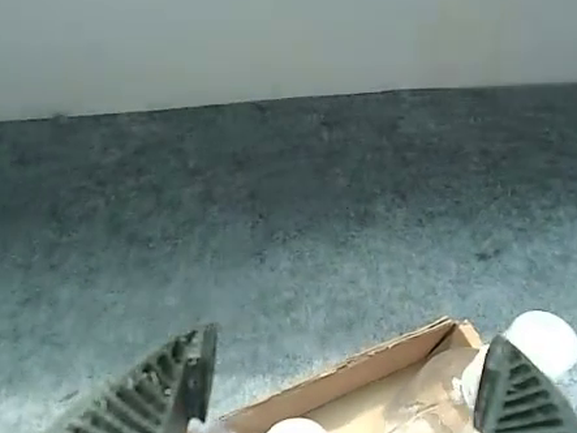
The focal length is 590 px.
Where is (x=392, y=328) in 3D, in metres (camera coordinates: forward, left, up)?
(0.310, -0.055, -0.059)

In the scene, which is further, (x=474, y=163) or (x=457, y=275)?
(x=474, y=163)

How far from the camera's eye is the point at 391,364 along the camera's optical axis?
0.927ft

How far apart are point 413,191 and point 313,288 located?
3.53 inches

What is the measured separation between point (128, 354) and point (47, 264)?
0.069 m

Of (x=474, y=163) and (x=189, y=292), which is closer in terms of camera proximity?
(x=189, y=292)

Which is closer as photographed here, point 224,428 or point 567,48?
point 224,428

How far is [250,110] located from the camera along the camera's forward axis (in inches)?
14.80

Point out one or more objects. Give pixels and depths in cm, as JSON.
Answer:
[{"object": "cardboard box", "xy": [341, 374], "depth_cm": 26.2}, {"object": "pale wall", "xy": [252, 7], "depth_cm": 31.6}]

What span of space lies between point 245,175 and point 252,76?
62mm

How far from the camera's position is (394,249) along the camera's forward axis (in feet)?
1.095

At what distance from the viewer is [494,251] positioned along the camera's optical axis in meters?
0.338

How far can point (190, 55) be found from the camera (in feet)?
1.109

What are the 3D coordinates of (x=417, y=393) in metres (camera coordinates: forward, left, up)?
(0.291, -0.064, -0.087)

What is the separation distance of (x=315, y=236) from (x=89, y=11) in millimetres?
169

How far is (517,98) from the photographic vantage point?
1.312ft

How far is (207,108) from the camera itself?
374mm

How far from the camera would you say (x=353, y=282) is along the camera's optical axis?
32.2cm
